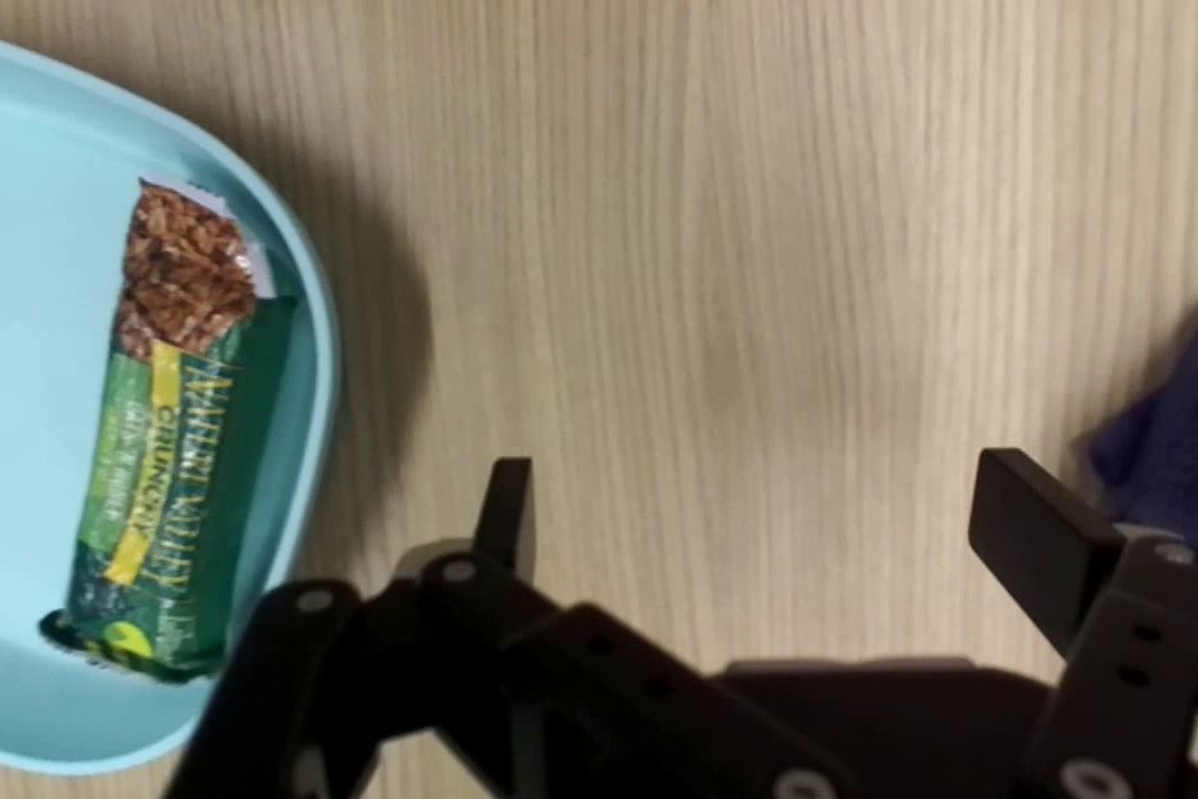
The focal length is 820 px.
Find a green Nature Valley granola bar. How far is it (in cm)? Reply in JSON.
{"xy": [203, 314], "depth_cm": 20.0}
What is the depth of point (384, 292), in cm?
22.5
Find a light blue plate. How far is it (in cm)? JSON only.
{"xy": [19, 146], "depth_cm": 22.6}
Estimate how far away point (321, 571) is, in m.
0.241
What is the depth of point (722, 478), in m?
0.226
